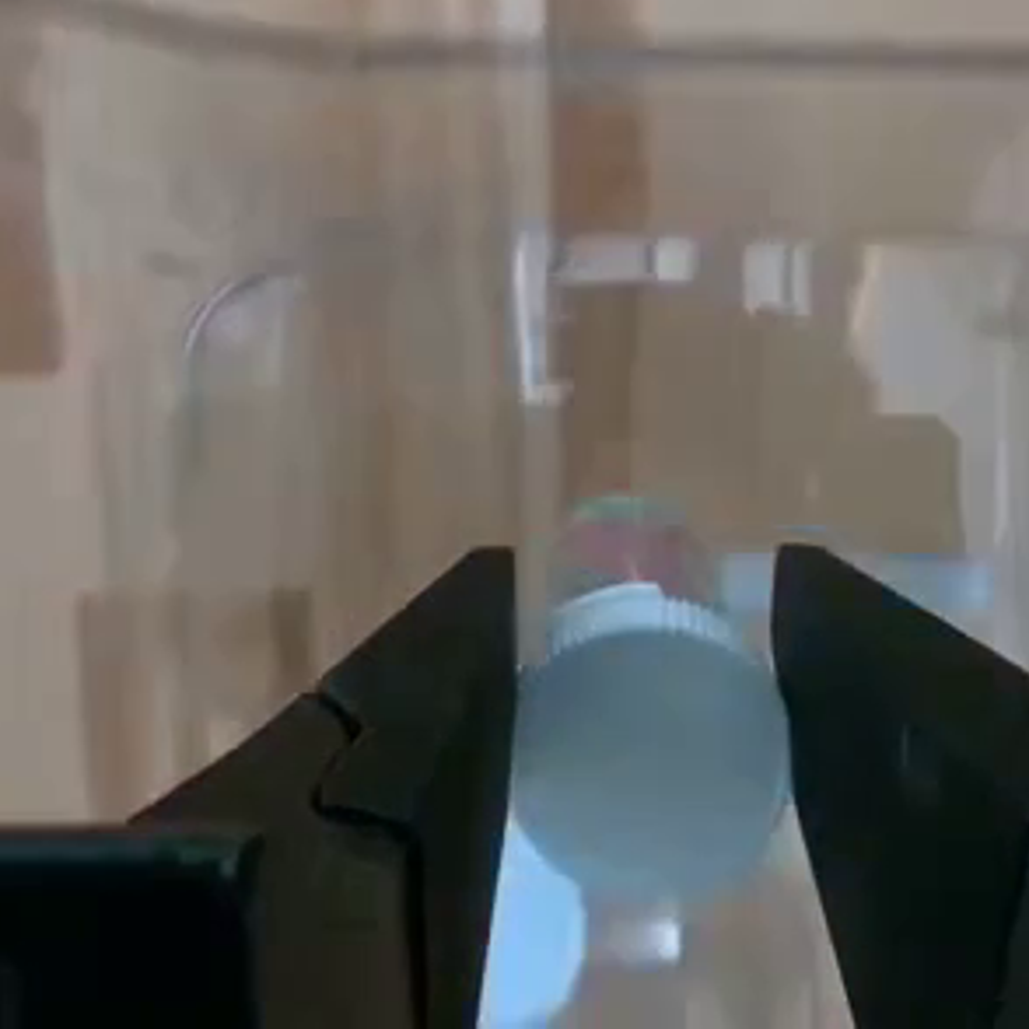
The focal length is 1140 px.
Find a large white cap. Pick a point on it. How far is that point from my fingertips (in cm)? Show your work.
Where the fingertips would meet: at (658, 606), depth ~ 11.0 cm
Large white cap: at (652, 715), depth ~ 9.4 cm
Ahead = object depth - fingertip depth = 9.4 - 11.0 = -1.6 cm
Right of the fingertips ~ -0.2 cm
Down from the fingertips ~ 0.6 cm
Straight-line distance = sqrt(ahead**2 + right**2 + down**2) = sqrt((-1.6)**2 + (-0.2)**2 + 0.6**2) = 1.7 cm
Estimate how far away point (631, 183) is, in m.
0.188
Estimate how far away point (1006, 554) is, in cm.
18.6
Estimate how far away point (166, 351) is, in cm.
19.4
